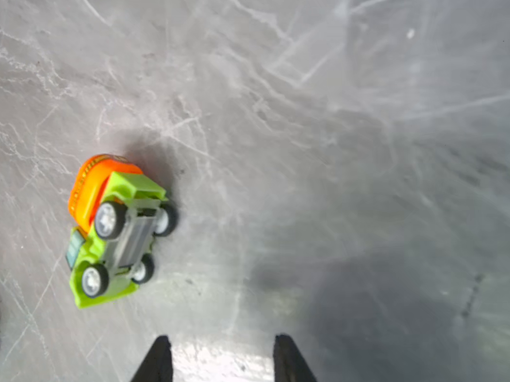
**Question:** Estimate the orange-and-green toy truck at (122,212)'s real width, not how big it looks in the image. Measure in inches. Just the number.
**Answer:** 1.5

